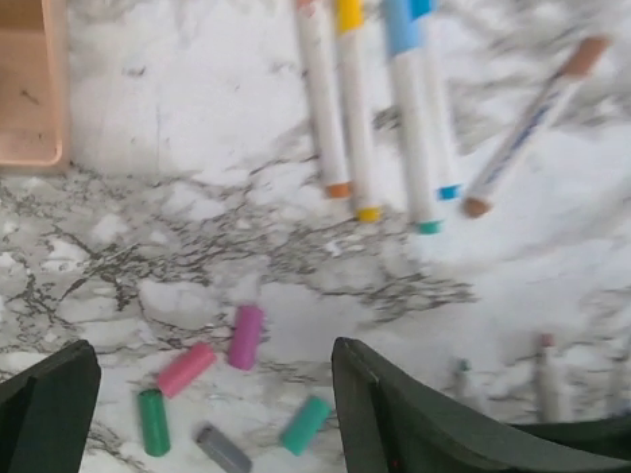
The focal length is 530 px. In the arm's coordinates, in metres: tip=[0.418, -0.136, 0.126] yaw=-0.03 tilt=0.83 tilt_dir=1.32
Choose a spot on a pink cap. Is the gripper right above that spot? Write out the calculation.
Pink cap: pixel (200, 357)
Going straight down, the gripper lands at: (169, 307)
Error right in the picture ≈ 0.014 m
Error up in the picture ≈ -0.025 m
Picture right, in the arm's axes = (cos(yaw), sin(yaw)) = (cos(-0.03), sin(-0.03)) = (1.000, -0.030)
Picture up, in the arm's axes = (-sin(yaw), cos(yaw)) = (0.030, 1.000)
Move = error right × picture right + error up × picture up = 0.014 × (1.000, -0.030) + (-0.025) × (0.030, 1.000) = (0.013, -0.025) m
Goal = tip + move = (0.418, -0.136) + (0.013, -0.025) = (0.431, -0.161) m
Distance to move = √(0.013² + (-0.025)²) = 0.028 m
Lined up (within 0.02 m)? 0.028 ≥ 0.02, so no
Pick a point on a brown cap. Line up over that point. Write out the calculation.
Brown cap: pixel (592, 47)
Going straight down, the gripper lands at: (169, 307)
Error right in the picture ≈ 0.236 m
Error up in the picture ≈ 0.139 m
Picture right, in the arm's axes = (cos(yaw), sin(yaw)) = (cos(-0.03), sin(-0.03)) = (1.000, -0.030)
Picture up, in the arm's axes = (-sin(yaw), cos(yaw)) = (0.030, 1.000)
Move = error right × picture right + error up × picture up = 0.236 × (1.000, -0.030) + 0.139 × (0.030, 1.000) = (0.240, 0.132) m
Goal = tip + move = (0.418, -0.136) + (0.240, 0.132) = (0.658, -0.004) m
Distance to move = √(0.240² + 0.132²) = 0.274 m
Lined up before the move (within 0.02 m)? 0.274 ≥ 0.02, so no
